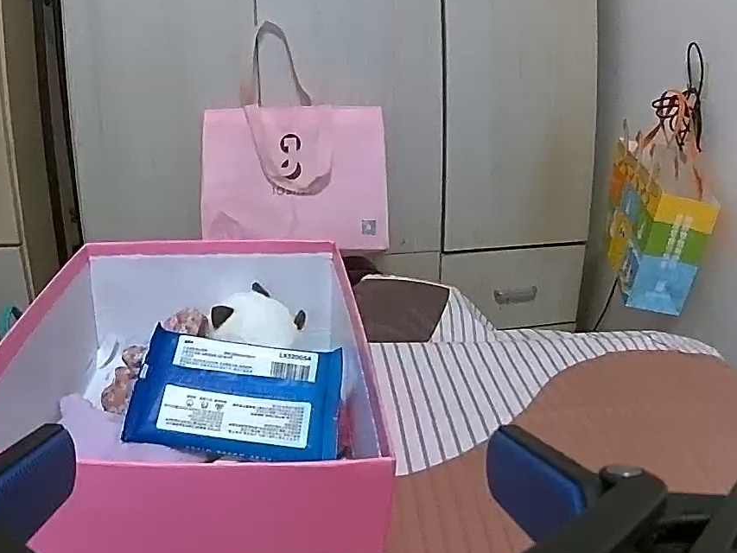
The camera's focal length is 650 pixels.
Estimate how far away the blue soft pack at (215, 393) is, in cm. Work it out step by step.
Actual span ≈ 12.7 cm
Edge pixels: (136, 383), (338, 410)
Span in pixels = sqrt((338 - 136)^2 + (410 - 383)^2) = 204 px
Distance = focal length * actual span / span in pixels = 650 * 12.7 / 204 = 40.5 cm
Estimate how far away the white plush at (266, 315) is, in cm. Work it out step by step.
Actual span ≈ 7.2 cm
Edge pixels: (211, 309), (304, 320)
Span in pixels = sqrt((304 - 211)^2 + (320 - 309)^2) = 94 px
Distance = focal length * actual span / span in pixels = 650 * 7.2 / 94 = 49.8 cm
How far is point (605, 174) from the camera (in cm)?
120.9
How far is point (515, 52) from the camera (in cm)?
113.7
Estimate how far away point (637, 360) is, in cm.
52.4
